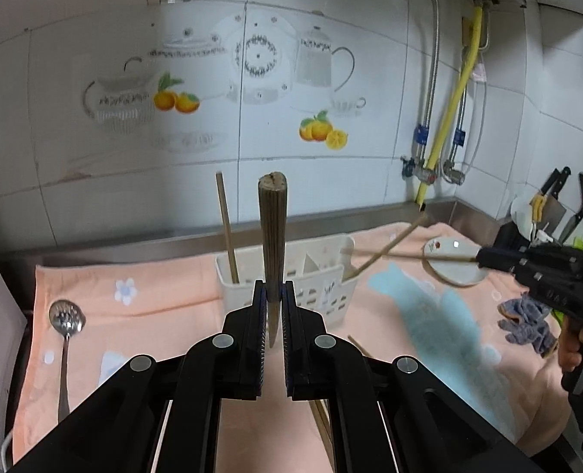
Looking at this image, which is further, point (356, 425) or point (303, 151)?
point (303, 151)

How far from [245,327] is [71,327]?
415 millimetres

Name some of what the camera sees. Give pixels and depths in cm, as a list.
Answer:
- slotted spoon [65,322]: 29.4 cm

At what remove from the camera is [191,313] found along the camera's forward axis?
0.40 m

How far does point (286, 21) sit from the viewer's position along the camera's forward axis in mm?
302

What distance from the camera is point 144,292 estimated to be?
379 mm

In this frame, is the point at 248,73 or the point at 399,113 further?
the point at 399,113

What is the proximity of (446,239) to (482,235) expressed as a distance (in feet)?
0.44

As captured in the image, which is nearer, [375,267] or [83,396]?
[83,396]

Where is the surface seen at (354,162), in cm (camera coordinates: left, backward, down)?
(-12.2, -48.8, -14.1)

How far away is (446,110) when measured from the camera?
20.31 inches

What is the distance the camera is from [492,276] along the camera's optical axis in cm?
50.8

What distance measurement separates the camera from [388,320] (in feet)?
1.42

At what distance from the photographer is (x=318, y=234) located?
1.646 ft

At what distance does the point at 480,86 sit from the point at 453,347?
64.4 cm

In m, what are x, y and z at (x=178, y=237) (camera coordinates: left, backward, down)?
(0.176, -0.388, 0.003)

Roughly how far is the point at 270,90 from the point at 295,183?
0.17m

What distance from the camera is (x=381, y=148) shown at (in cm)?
49.9
